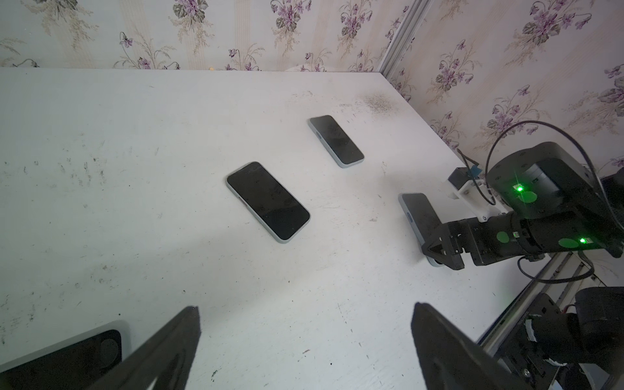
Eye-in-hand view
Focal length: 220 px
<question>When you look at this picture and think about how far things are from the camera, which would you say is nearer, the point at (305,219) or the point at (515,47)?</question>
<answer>The point at (305,219)</answer>
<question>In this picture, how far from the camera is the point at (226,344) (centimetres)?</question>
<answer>~26.2 centimeters</answer>
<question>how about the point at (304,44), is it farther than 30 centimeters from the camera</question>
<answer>Yes</answer>
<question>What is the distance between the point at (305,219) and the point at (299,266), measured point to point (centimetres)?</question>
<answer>~7.3 centimeters</answer>
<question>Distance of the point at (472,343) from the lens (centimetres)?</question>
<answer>~6.9 centimeters</answer>
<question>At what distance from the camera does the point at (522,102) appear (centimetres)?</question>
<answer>~57.0 centimeters</answer>
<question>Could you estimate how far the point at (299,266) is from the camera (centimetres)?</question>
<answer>~33.7 centimeters</answer>
